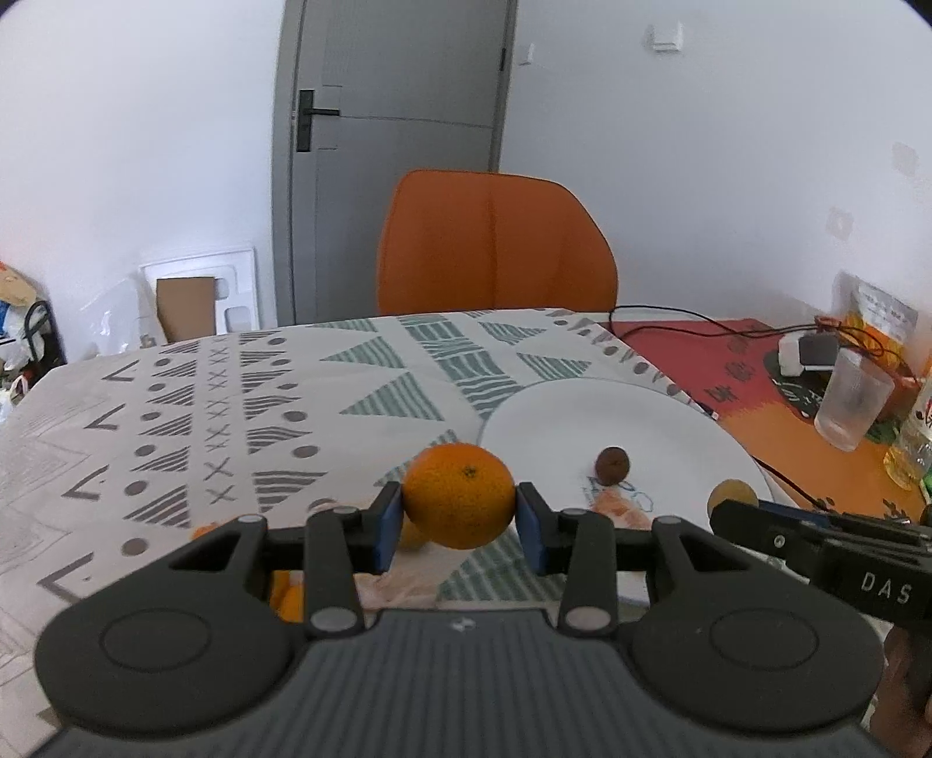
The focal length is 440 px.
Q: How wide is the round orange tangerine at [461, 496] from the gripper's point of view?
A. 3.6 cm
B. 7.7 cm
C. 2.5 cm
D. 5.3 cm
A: A
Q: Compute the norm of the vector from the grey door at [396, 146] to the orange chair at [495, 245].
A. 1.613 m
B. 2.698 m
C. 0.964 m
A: C
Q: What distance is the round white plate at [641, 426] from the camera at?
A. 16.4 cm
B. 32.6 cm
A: B
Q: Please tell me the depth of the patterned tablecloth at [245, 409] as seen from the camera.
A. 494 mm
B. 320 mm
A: B
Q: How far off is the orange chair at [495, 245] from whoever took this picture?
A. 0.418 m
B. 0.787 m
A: B
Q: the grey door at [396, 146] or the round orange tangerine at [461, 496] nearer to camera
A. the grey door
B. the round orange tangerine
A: B
